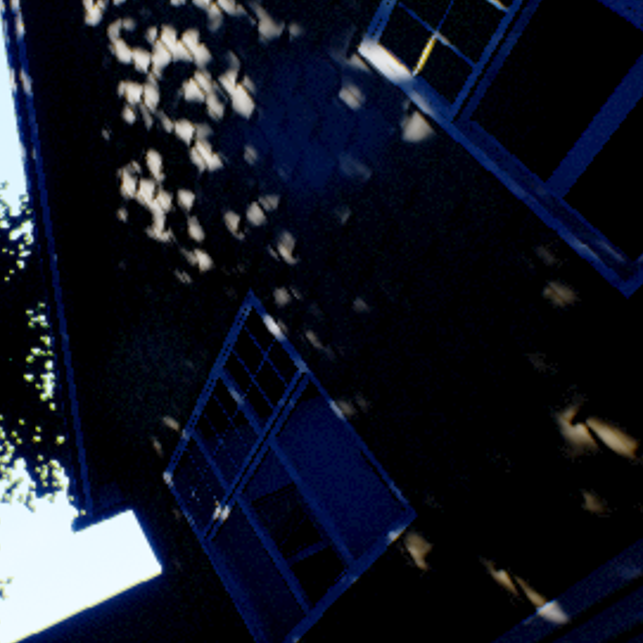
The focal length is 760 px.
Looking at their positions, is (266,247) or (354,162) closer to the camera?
(354,162)

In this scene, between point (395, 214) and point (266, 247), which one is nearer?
point (395, 214)

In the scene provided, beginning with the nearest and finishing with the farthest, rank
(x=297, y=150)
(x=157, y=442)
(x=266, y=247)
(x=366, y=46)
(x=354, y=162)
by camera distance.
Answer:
(x=366, y=46) → (x=354, y=162) → (x=297, y=150) → (x=266, y=247) → (x=157, y=442)

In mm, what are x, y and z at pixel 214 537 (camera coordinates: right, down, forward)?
(-1070, 2069, 7436)

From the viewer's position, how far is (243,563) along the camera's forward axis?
8.64 m

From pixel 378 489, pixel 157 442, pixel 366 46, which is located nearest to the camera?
pixel 366 46

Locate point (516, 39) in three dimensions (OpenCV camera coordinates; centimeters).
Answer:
(94, -141, 382)

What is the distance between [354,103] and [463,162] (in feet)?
2.85

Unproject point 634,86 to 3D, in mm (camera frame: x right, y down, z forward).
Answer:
(3324, -2571, 8578)

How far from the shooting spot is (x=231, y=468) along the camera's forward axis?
9374mm

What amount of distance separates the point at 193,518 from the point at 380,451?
3.04 metres

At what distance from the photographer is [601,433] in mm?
4007

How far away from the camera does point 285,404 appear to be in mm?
5974

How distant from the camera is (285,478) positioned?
961 centimetres

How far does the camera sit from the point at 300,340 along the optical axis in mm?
5608

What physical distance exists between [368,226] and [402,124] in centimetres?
69

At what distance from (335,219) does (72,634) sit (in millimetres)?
17073

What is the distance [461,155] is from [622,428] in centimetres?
158

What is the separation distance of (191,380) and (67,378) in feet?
6.69

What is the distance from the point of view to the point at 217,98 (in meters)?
5.65

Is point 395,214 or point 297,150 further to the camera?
point 297,150

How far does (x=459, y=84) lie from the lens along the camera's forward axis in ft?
39.0

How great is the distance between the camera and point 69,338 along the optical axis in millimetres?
7951
